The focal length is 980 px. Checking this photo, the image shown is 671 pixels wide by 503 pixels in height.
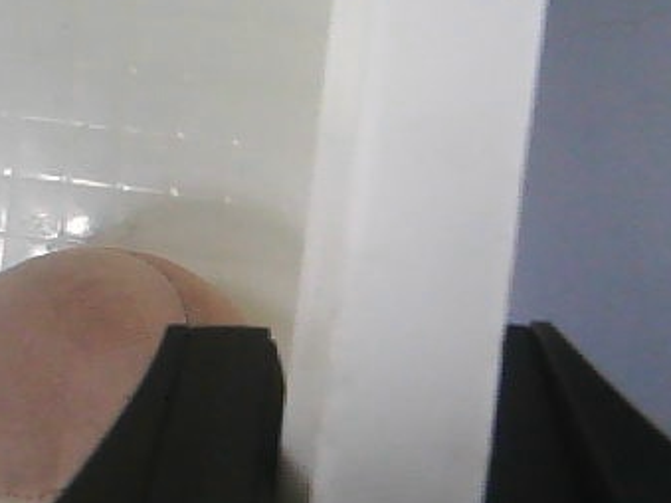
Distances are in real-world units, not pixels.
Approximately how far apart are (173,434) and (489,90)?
44 mm

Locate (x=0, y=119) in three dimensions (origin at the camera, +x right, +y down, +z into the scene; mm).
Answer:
(-109, -43, 321)

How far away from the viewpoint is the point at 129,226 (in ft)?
1.060

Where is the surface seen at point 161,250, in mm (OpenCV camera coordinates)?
(-56, -1, 321)

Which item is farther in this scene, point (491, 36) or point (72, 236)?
point (72, 236)

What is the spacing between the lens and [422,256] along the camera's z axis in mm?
89

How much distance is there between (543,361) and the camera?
106 mm

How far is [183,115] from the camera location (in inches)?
12.46

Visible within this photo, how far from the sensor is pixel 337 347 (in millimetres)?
89

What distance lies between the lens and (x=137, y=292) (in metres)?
0.257

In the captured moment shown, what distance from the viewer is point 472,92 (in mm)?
89

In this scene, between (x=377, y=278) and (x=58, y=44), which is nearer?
(x=377, y=278)

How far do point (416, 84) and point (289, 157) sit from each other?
0.764 ft

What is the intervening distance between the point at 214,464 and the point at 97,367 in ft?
0.541

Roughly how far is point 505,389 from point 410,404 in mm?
18

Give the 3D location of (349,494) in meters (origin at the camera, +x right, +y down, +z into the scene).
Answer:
(0.001, 0.021, 0.087)

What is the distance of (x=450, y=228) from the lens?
8.9 centimetres

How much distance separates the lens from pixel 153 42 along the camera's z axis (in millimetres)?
313

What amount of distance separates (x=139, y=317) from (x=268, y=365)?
0.151 m

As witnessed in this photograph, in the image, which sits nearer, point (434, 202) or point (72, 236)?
point (434, 202)

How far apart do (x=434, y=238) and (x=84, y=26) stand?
252 mm
